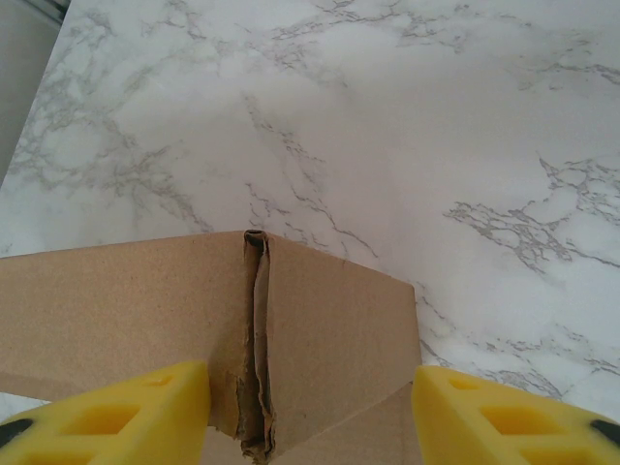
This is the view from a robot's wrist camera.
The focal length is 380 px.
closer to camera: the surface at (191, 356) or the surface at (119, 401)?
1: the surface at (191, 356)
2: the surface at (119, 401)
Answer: 2
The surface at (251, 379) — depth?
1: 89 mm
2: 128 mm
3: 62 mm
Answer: 1
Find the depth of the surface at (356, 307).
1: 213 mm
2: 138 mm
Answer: 2
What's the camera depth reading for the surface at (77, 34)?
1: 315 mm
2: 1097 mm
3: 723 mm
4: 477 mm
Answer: 4
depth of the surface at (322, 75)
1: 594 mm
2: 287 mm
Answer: 2
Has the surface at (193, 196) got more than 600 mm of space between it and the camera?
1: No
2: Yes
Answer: 1
